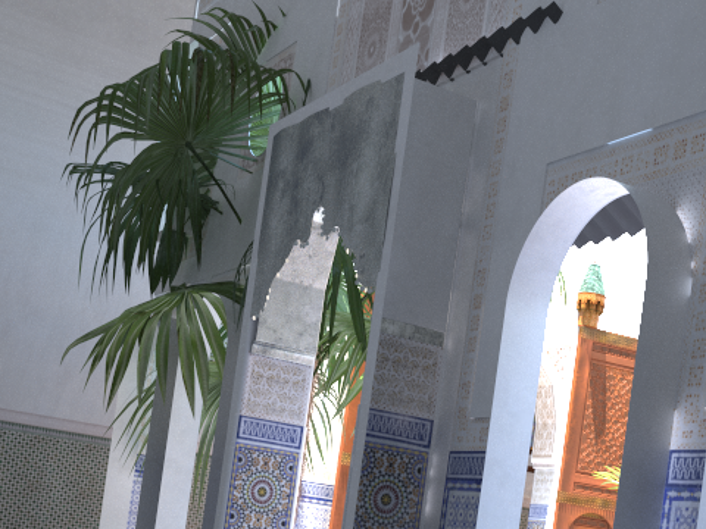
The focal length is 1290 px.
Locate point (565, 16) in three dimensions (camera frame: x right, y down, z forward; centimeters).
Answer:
(66, -75, 415)

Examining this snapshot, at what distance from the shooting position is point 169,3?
1078 centimetres

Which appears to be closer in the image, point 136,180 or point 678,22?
point 678,22

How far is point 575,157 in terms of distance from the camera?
3.92 m

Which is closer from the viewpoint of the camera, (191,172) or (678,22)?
(678,22)

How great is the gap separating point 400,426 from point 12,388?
615 centimetres

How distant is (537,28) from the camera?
169 inches

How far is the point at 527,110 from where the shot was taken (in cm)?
423

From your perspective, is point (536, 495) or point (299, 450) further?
point (536, 495)

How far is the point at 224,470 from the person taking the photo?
17.0 ft

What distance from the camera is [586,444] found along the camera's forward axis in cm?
858

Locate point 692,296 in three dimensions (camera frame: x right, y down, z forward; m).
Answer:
(0.86, 0.07, 3.27)

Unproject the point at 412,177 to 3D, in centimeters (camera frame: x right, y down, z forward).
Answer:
(20, -28, 442)

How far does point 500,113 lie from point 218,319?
2438 mm

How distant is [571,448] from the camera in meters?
8.52

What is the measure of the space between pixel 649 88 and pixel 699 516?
1.33 m

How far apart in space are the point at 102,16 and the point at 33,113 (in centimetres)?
94

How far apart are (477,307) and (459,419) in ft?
1.21

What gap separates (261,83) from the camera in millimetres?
5871

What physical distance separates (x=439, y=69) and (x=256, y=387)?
1416mm

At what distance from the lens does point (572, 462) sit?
8.51 m

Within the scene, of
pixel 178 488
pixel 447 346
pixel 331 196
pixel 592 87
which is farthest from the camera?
pixel 178 488

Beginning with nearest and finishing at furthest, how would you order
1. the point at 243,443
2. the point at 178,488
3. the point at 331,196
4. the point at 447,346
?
the point at 447,346 → the point at 331,196 → the point at 243,443 → the point at 178,488
